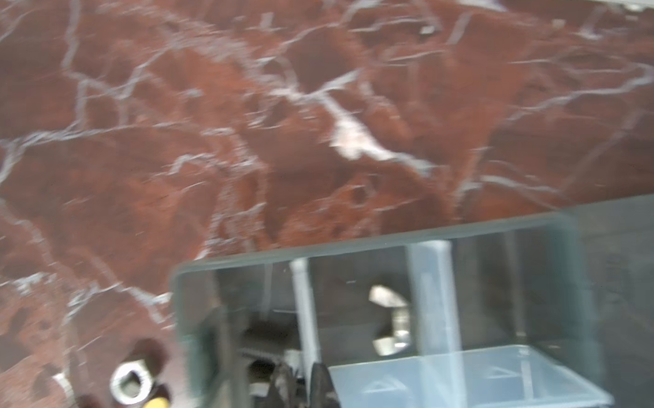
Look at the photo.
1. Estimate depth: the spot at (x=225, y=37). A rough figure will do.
0.20 m.
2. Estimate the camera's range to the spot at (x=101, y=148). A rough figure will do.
0.20 m.
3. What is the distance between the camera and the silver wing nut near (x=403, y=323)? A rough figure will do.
0.19 m.
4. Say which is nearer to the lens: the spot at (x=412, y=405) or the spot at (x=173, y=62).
The spot at (x=412, y=405).
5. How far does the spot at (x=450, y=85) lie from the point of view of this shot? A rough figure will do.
0.21 m.
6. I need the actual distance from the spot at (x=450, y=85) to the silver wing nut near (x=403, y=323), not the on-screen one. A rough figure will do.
0.14 m.
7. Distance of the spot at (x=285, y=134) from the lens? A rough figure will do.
0.20 m.
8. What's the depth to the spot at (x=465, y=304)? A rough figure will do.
0.21 m.
